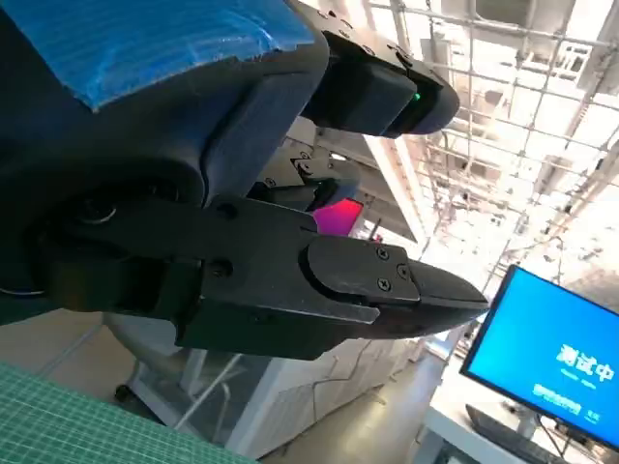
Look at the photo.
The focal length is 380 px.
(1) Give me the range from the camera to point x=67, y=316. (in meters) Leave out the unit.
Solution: 2.145
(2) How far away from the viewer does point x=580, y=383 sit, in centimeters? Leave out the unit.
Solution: 98.9
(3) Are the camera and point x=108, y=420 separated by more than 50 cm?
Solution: No.
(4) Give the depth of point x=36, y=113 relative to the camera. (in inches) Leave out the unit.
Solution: 2.0
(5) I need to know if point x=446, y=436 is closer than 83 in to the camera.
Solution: Yes.
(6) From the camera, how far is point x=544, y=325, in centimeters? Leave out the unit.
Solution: 102.3
